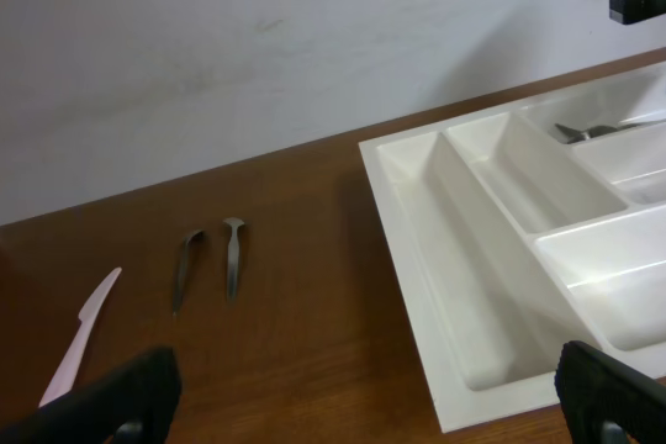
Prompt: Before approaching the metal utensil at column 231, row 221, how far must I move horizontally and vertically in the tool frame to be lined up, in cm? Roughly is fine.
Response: The sideways and vertical offset from the gripper's axis to the metal utensil at column 231, row 221 is 17cm left and 14cm down.

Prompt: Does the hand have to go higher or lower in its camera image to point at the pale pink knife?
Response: Move the hand down.

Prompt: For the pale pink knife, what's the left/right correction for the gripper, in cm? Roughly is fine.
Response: 26cm left to line up with the pale pink knife.

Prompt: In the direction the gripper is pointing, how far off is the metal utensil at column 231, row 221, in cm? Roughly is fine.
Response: I'd say 36cm.

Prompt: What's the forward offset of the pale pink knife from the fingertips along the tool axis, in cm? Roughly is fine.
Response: Close to 17cm.

